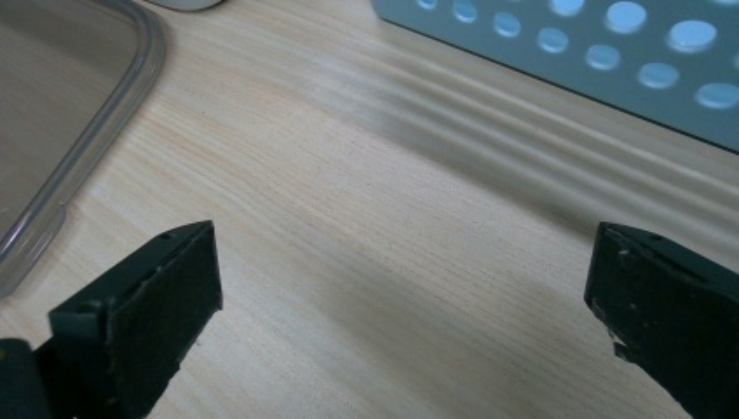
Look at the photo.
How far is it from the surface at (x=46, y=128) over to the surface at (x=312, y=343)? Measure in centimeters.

17.0 cm.

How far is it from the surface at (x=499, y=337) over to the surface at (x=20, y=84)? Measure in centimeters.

25.6 cm.

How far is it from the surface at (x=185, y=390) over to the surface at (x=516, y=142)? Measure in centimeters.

14.4 cm.

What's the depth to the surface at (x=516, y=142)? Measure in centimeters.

13.2 cm.

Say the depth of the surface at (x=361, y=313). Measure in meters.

0.126 m.

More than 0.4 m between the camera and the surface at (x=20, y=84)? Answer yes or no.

No.

